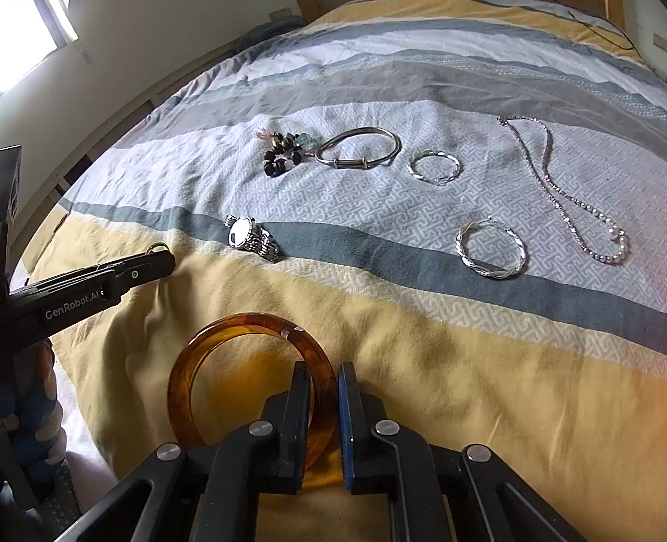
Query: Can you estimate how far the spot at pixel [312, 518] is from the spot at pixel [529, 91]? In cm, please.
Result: Roughly 41.6 cm
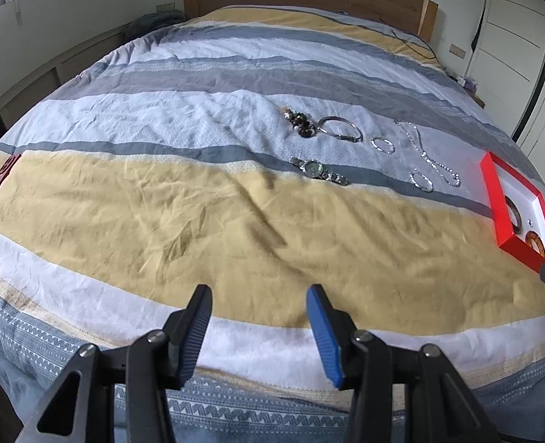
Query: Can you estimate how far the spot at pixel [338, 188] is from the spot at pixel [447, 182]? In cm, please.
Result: Roughly 20.0 cm
